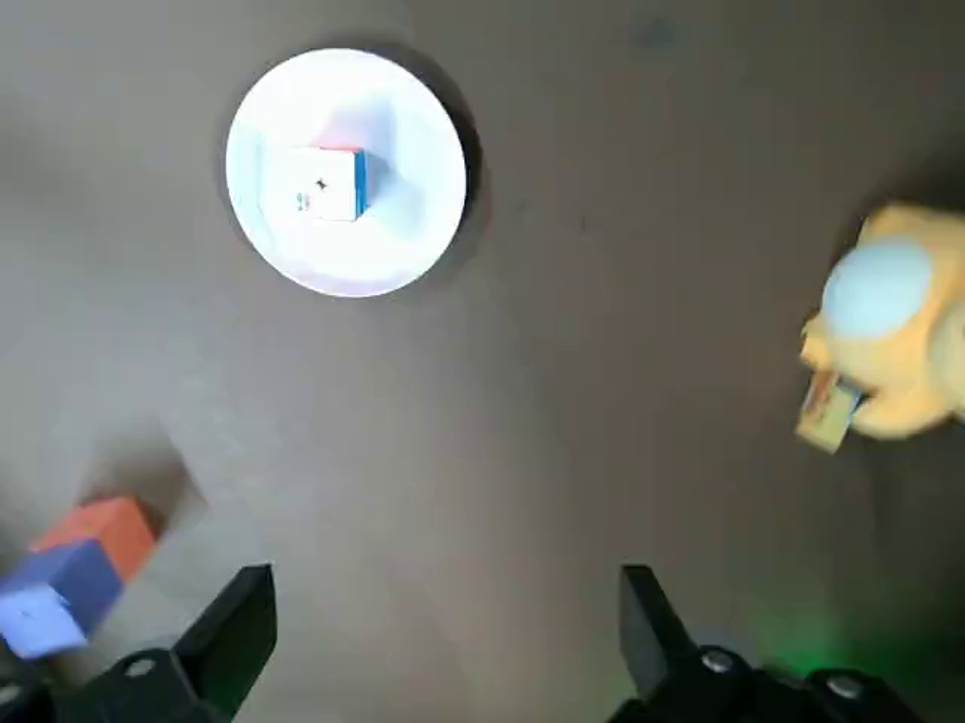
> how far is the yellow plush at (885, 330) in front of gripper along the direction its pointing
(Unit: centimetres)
around 26.7 centimetres
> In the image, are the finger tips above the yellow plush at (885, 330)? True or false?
false
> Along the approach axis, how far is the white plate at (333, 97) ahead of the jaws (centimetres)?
around 31.0 centimetres
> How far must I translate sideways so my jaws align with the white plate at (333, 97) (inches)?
left: 4.2 inches
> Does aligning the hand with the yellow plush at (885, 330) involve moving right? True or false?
true
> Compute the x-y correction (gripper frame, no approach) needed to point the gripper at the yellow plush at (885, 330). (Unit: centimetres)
right: 29.5 centimetres, up: 4.8 centimetres
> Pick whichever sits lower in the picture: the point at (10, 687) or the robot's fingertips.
the point at (10, 687)
